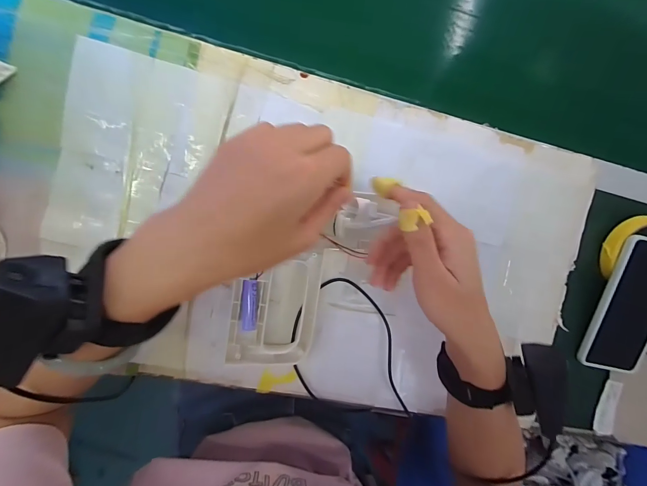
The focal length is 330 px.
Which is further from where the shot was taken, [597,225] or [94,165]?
[597,225]

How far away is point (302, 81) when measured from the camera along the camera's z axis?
0.341 m

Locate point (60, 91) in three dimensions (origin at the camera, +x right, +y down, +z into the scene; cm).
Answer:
(-24.6, -14.1, 30.6)

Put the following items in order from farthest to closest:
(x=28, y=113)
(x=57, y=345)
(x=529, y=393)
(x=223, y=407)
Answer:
(x=223, y=407), (x=28, y=113), (x=529, y=393), (x=57, y=345)

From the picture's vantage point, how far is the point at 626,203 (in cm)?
40.4

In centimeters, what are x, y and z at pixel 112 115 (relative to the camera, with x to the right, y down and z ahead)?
(-20.3, -12.2, 31.4)

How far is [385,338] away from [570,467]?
459 mm

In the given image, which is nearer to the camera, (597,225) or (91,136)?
(91,136)

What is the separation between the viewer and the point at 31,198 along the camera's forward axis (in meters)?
0.314

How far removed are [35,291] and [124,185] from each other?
0.659 feet

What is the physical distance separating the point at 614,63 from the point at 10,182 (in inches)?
29.32

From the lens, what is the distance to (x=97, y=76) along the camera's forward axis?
310mm

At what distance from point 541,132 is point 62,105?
0.676m

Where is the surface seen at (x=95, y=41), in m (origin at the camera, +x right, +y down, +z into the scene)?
(-0.213, -0.188, 0.306)

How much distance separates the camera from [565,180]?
0.395m

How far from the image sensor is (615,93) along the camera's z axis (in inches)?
17.89

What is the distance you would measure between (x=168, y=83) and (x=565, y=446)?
2.586ft

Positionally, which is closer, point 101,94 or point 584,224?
point 101,94

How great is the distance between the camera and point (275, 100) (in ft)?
1.100

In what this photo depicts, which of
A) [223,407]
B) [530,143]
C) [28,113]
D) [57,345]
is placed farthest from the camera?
[223,407]

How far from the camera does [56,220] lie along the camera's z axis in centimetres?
31.8

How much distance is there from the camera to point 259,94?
0.334 m

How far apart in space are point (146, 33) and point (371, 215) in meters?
0.279
